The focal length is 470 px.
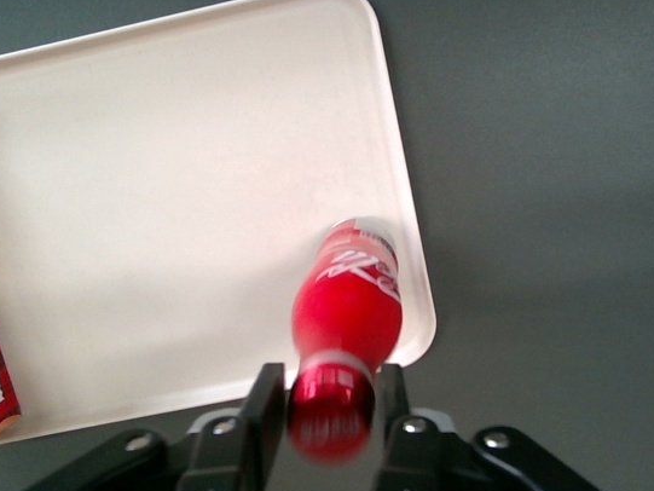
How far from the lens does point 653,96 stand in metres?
0.30

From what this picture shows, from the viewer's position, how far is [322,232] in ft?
1.08

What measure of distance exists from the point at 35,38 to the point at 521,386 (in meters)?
0.42

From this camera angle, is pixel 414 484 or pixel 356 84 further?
pixel 356 84

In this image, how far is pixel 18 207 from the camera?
339 millimetres

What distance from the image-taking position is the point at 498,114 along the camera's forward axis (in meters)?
0.31

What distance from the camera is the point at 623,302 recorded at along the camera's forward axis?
1.066ft

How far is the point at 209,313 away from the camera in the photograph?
1.130 feet

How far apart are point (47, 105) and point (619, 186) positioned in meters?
0.40

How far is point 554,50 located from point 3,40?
37.1 cm

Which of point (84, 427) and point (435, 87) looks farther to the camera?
point (84, 427)

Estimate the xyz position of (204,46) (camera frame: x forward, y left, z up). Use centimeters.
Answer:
(31.1, 8.1, 13.3)

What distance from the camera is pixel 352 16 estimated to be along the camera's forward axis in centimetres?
30.2

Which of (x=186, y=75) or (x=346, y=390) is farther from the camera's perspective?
(x=186, y=75)

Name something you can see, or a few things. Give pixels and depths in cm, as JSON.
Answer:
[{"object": "coke bottle", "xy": [349, 307], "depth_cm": 18.2}]

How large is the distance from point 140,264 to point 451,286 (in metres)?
0.22

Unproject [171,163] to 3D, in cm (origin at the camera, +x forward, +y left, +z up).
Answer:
(32.7, 10.7, 5.7)

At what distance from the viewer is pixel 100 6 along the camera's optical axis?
0.31 metres
